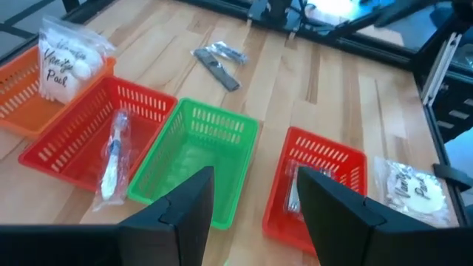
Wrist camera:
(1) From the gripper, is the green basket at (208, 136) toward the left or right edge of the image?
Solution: left
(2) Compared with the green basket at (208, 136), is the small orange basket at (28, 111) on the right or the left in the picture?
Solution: left
